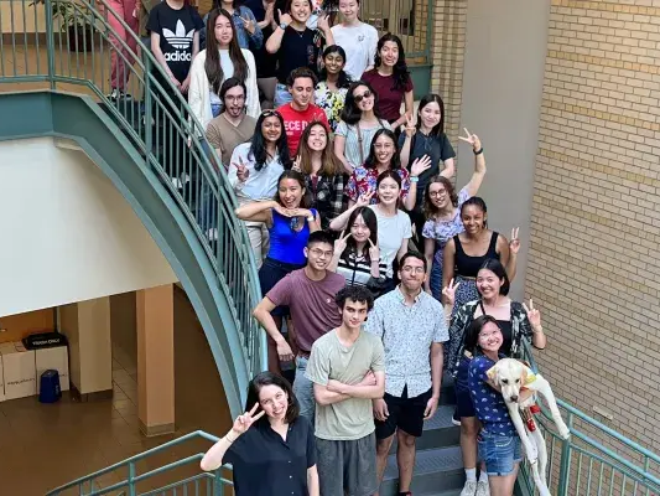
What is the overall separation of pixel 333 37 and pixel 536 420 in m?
4.09

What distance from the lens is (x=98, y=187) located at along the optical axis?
974 centimetres

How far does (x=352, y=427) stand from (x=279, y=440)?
0.87m

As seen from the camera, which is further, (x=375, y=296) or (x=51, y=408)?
(x=51, y=408)

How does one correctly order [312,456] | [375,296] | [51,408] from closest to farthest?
[312,456] → [375,296] → [51,408]

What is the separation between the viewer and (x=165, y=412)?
1657cm

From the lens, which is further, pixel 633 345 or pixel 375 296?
pixel 633 345

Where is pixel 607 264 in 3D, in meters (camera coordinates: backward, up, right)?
(-10.10, -0.17, 2.77)

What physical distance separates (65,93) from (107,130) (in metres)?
0.63

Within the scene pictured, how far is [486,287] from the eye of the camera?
21.5 feet

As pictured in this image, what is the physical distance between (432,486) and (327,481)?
1.27m

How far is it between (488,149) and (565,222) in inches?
60.9

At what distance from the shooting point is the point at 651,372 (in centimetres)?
967

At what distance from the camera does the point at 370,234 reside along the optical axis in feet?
22.5

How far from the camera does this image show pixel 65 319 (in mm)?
18209

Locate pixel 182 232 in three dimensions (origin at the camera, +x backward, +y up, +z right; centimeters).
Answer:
(-829, 13, -122)

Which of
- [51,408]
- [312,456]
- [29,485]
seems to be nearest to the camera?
[312,456]

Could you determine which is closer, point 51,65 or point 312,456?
point 312,456

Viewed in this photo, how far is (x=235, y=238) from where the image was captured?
730 cm

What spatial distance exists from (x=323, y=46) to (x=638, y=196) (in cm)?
333

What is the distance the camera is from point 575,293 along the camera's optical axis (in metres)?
10.5

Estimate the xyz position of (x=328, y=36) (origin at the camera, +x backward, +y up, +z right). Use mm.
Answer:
(-9024, 1892, -11)

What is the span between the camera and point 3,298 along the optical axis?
948cm
